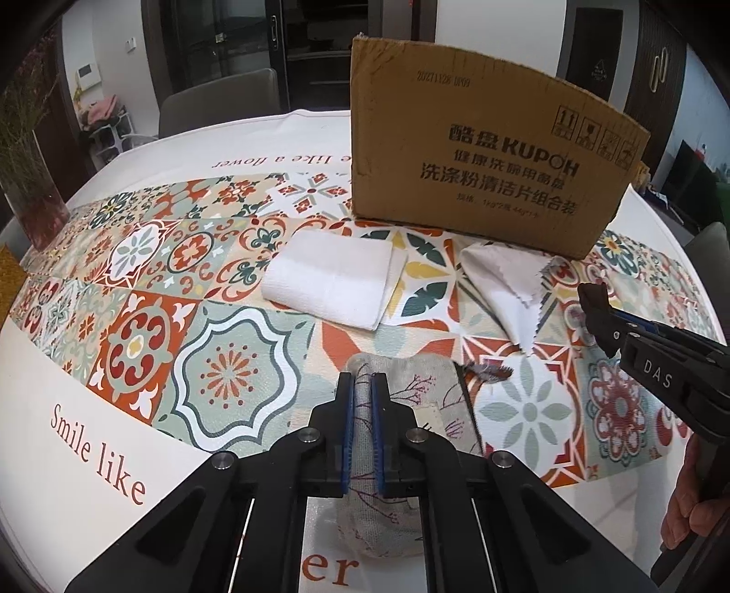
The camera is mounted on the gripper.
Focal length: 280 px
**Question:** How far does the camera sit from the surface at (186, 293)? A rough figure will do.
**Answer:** 19cm

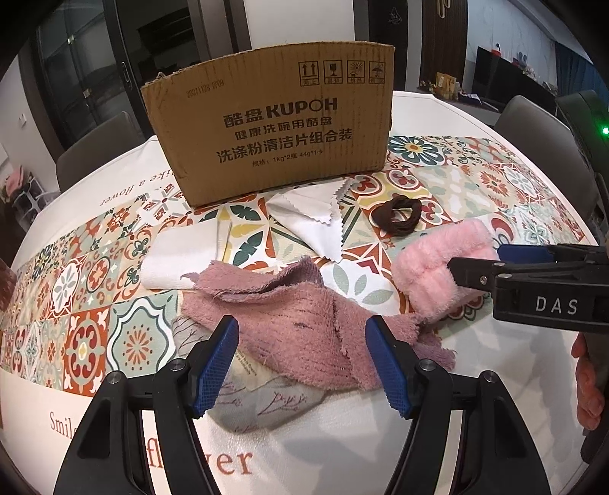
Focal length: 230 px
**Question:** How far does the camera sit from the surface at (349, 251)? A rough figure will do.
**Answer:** 19cm

